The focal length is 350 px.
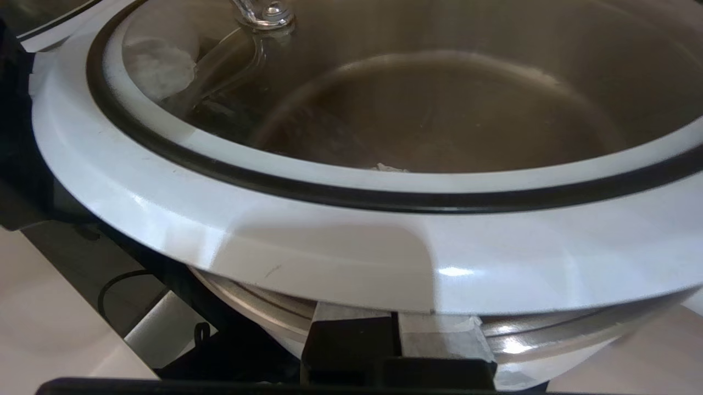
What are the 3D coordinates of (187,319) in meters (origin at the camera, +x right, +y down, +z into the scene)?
(-0.123, 0.088, 0.259)

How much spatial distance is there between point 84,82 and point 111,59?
0.061ft

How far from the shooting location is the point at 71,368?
0.811 ft

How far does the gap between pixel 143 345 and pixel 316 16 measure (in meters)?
0.263

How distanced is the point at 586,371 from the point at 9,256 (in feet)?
1.557

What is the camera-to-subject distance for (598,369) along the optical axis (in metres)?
0.203

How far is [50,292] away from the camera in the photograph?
11.48 inches

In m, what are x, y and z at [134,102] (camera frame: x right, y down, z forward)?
(-0.071, -0.031, 0.114)

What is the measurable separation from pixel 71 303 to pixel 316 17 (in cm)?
29.4

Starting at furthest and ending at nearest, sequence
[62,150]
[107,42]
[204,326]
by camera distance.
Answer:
[204,326], [107,42], [62,150]

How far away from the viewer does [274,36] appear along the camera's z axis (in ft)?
0.790

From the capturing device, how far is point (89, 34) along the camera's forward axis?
0.485ft

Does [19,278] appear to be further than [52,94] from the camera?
Yes

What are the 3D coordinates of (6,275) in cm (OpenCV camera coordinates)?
(-31.0, 6.8, 31.3)

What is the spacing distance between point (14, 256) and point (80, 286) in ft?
0.313

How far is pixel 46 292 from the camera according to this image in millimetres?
293

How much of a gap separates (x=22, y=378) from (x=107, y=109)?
26.2cm

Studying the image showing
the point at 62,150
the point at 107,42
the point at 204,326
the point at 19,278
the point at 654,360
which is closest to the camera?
the point at 62,150

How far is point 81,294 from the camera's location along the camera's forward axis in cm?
28.6

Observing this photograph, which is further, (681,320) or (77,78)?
(681,320)

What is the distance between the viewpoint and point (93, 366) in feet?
0.806

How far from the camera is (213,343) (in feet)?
0.797
